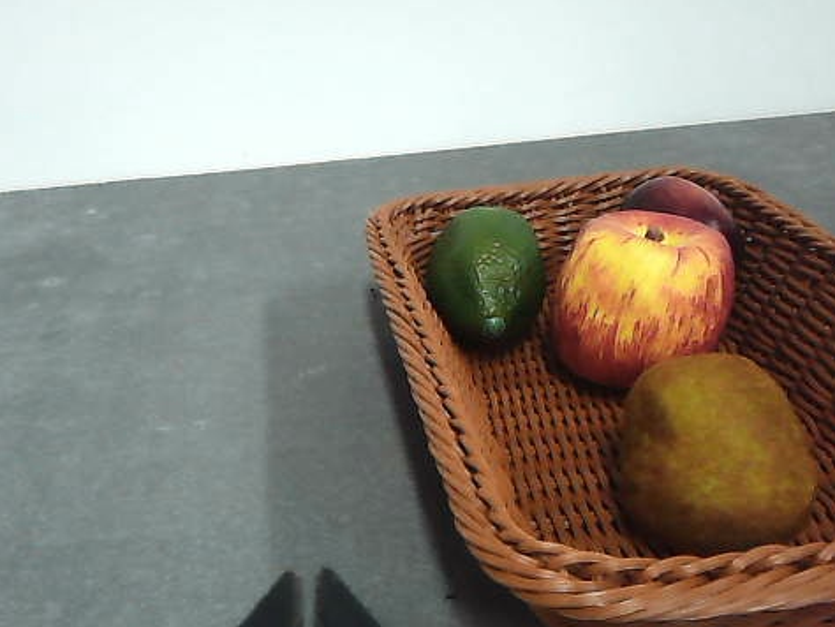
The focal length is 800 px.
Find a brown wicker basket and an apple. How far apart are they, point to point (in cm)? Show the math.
Brown wicker basket: at (520, 435), depth ≈ 32.9 cm
Apple: at (645, 279), depth ≈ 30.9 cm
Offset across the image ≈ 7.5 cm
Depth offset = 32.9 - 30.9 = 2.0 cm
Straight-line distance = √(offset across the image² + depth offset²) = √(7.5² + 2.0²) = 7.8 cm
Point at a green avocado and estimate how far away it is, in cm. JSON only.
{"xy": [485, 277], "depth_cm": 36.0}
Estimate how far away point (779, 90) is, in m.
0.710
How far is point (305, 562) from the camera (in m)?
0.292
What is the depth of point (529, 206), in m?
0.425
